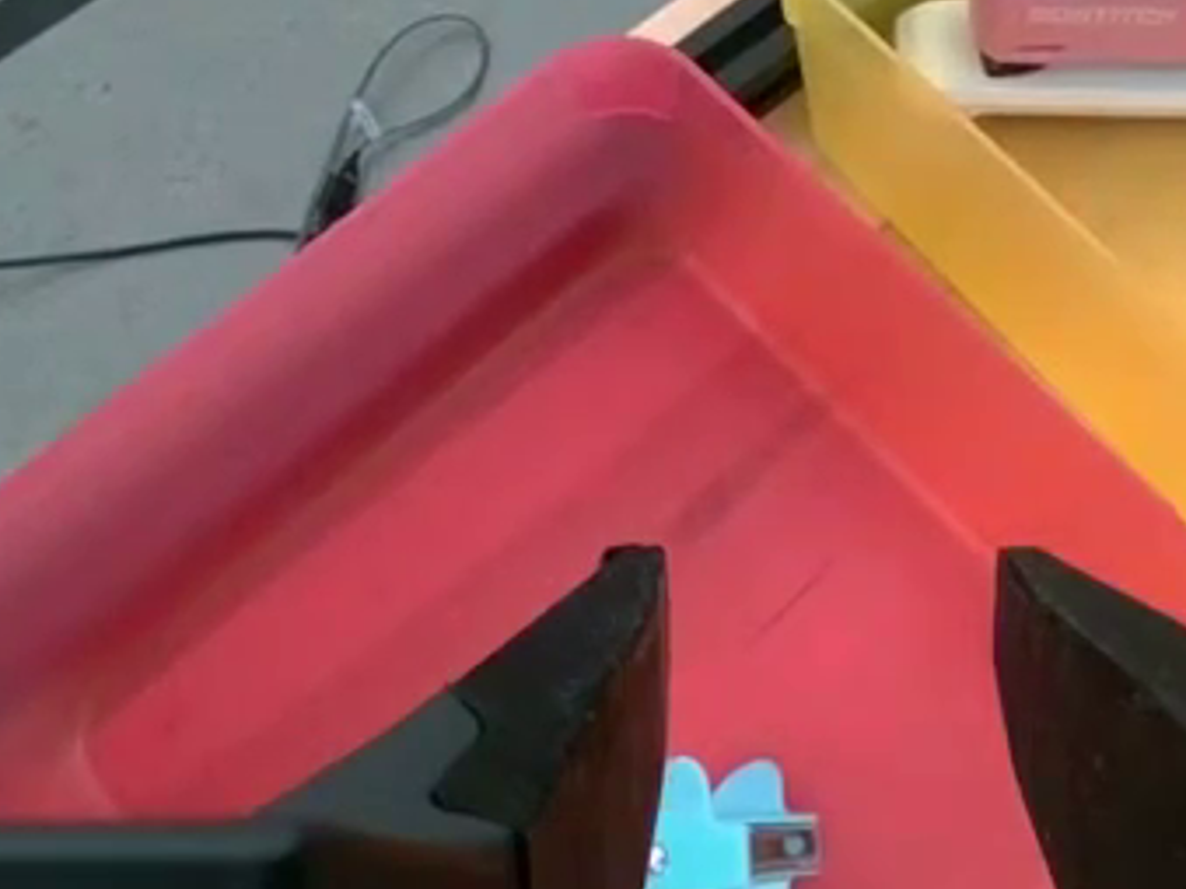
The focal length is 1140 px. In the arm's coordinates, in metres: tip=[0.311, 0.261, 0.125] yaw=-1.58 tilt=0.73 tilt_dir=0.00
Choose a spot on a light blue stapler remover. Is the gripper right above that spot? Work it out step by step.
Light blue stapler remover: at (732, 848)
Spot straight below the gripper: (800, 745)
Gap right in the picture ≈ -0.013 m
Gap up in the picture ≈ -0.020 m
Picture right, in the arm's axes = (cos(yaw), sin(yaw)) = (cos(-1.58), sin(-1.58)) = (-0.009, -1.000)
Picture up, in the arm's axes = (-sin(yaw), cos(yaw)) = (1.000, -0.009)
Move = gap right * picture right + gap up * picture up = -0.013 * (-0.009, -1.000) + (-0.020) * (1.000, -0.009) = (-0.020, 0.013) m
Goal = tip + move = (0.311, 0.261) + (-0.020, 0.013) = (0.291, 0.274) m
Distance to move = sqrt((-0.020)^2 + 0.013^2) = 0.024 m
Lined up (within 0.02 m)? 0.024 >= 0.02, so no
